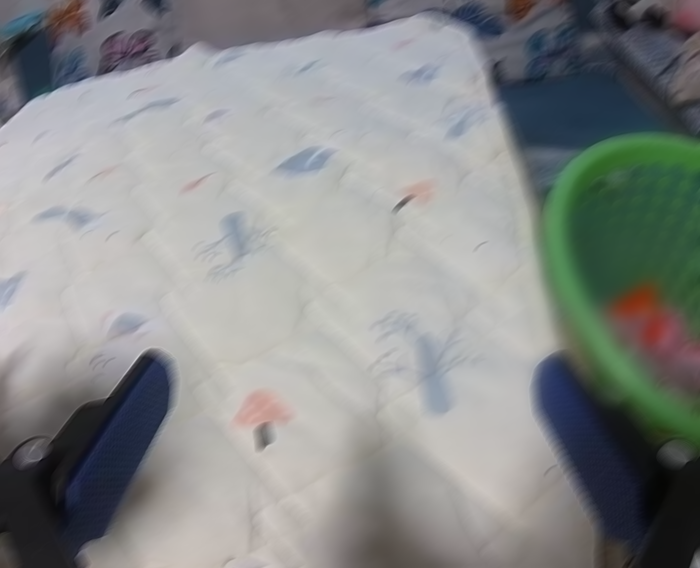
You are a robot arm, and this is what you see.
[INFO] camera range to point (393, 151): 345 millimetres
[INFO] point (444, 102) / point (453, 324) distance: 253 millimetres
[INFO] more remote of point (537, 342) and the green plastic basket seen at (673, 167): the green plastic basket seen at (673, 167)
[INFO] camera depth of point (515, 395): 198 millimetres
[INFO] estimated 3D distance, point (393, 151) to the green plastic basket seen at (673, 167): 247 millimetres
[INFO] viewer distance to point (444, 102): 394 millimetres
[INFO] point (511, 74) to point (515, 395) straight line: 1102 millimetres
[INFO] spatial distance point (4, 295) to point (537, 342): 391 millimetres
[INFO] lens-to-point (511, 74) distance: 1051 millimetres
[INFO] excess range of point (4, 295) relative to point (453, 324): 64 millimetres
